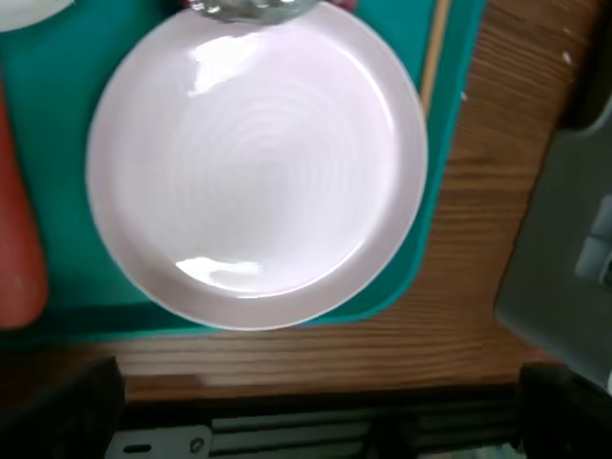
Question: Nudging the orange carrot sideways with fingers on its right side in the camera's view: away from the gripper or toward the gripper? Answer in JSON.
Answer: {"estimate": "away from the gripper"}

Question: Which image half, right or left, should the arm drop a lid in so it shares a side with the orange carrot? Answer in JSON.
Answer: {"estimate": "left"}

